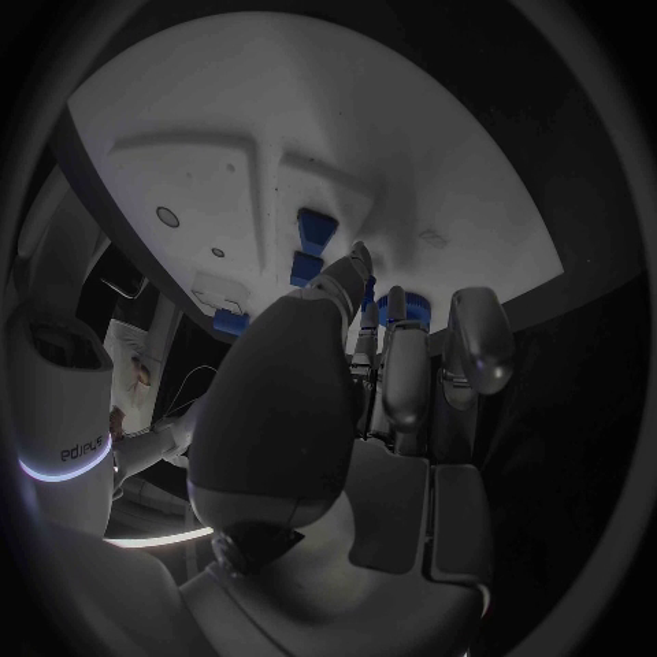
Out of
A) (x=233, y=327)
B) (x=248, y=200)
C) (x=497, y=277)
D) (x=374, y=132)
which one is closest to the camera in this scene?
(x=374, y=132)

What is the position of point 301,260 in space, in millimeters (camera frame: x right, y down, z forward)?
(-22, -39, 128)

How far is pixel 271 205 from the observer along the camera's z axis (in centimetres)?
10.5

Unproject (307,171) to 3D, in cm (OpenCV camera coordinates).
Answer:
(-1.2, -6.0, 7.6)

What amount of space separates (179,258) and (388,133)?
205mm

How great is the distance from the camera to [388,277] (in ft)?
0.499

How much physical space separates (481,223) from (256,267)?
0.172 m

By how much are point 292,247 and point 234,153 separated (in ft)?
0.211

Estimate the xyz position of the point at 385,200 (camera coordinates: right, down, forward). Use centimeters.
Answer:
(2.9, -5.8, 9.2)

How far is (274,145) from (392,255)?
0.315 feet

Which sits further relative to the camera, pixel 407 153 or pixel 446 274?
pixel 446 274

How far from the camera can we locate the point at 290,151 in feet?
0.244

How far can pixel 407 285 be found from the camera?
0.156 meters

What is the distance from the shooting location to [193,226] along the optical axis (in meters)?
0.111

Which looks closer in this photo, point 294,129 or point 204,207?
point 294,129

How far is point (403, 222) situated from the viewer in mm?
101

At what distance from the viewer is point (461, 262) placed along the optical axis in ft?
0.376

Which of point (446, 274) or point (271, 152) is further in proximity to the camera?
point (446, 274)

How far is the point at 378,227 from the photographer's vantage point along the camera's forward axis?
0.359 feet

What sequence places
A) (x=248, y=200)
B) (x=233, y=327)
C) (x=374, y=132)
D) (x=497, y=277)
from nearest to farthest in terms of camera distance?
(x=374, y=132) → (x=248, y=200) → (x=497, y=277) → (x=233, y=327)

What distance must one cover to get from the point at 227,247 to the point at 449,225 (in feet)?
0.526

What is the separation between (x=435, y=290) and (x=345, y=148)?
12.7 cm

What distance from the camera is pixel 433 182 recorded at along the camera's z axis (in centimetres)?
7.5
